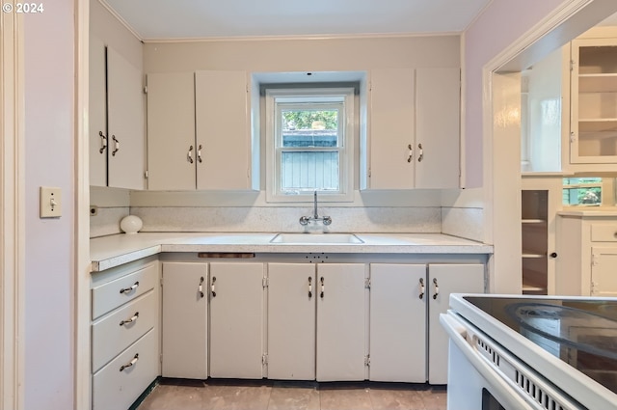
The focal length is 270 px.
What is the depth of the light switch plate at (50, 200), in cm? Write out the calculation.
Edges: (50, 187), (50, 218)
Physical size ≈ 11.8 cm
Size in the image = 218 - 187 = 31 px
Distance from the camera = focal length * physical size / size in the image = 270 * 11.8 / 31 = 102.8 cm
